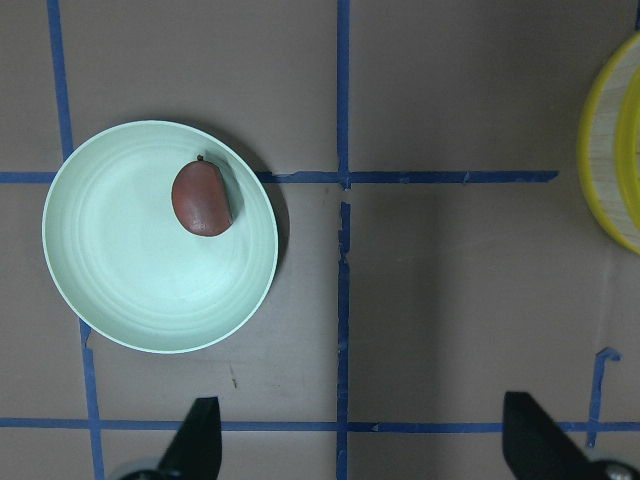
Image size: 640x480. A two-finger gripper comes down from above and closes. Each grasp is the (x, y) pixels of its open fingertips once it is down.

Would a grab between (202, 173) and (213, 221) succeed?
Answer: No

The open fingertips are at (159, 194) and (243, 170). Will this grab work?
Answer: Yes

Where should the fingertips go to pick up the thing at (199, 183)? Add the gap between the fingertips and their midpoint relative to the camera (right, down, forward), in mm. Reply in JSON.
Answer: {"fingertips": [[169, 206], [241, 189]], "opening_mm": 64, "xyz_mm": [-99, -37, 393]}

